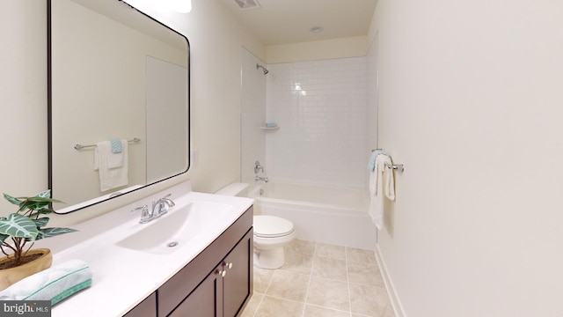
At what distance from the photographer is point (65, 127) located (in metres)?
0.96

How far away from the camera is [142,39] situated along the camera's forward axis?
1.34 m

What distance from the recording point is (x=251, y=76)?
9.64 ft

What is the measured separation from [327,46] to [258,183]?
2170 mm

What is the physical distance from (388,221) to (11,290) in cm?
199

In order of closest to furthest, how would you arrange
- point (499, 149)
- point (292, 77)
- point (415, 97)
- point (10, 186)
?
point (499, 149), point (10, 186), point (415, 97), point (292, 77)

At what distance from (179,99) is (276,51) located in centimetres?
225

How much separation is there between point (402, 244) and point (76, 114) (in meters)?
1.92

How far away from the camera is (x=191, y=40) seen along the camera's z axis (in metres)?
1.74

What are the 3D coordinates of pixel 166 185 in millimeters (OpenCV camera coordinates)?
(-782, 183, 1552)

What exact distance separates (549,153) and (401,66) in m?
1.19

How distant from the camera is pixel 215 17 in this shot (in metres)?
2.06

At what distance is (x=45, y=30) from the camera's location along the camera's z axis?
0.90 meters

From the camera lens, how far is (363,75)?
3.11 m

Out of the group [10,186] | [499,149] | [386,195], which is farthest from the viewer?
[386,195]

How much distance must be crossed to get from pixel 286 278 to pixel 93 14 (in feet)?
7.04

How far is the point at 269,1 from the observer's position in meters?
2.20

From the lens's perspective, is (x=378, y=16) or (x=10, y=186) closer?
(x=10, y=186)

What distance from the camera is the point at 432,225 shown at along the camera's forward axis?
1.07 metres

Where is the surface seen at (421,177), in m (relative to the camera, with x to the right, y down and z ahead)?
(0.74, 0.10, 1.19)

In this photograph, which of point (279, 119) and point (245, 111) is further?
point (279, 119)

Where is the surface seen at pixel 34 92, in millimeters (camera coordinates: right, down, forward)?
(-941, -253, 869)

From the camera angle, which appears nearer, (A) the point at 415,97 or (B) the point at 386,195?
(A) the point at 415,97
